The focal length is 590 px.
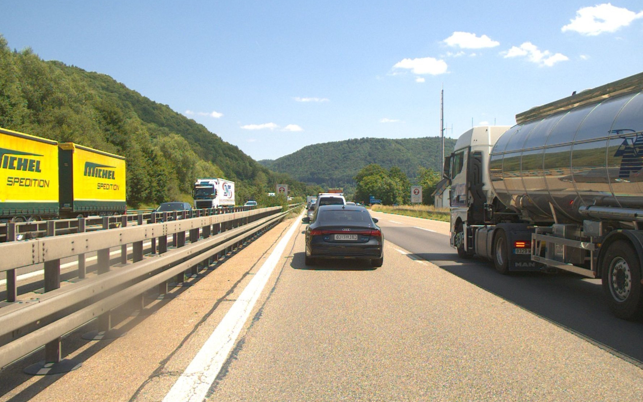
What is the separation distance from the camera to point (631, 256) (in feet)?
25.8

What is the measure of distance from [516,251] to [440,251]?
6.01 metres

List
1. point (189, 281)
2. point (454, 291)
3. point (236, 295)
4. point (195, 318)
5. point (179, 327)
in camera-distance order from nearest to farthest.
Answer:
point (179, 327) < point (195, 318) < point (236, 295) < point (454, 291) < point (189, 281)

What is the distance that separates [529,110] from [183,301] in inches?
356

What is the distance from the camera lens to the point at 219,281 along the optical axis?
36.3 feet

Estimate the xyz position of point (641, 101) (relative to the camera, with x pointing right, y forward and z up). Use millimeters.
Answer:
(4553, 8320, 1353)

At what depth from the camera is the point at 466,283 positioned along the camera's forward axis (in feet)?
37.3

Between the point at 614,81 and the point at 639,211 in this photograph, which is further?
the point at 614,81

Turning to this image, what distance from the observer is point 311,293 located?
9704 mm

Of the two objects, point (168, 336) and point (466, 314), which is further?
point (466, 314)

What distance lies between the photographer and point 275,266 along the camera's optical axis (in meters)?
13.7

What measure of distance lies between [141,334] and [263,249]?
11.7 m

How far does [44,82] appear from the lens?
205 feet

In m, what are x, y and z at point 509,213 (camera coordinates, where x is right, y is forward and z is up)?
(4.24, 13.22, -0.26)

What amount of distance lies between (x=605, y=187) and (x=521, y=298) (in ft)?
6.98

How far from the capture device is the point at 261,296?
9.46m

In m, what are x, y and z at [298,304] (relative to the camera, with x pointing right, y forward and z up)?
(-0.34, 8.67, -1.46)

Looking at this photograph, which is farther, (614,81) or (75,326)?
(614,81)

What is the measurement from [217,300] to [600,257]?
20.8ft

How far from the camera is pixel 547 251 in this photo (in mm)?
11128

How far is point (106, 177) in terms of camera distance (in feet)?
102

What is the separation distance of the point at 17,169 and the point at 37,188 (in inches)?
72.7

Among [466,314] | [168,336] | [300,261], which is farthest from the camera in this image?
[300,261]
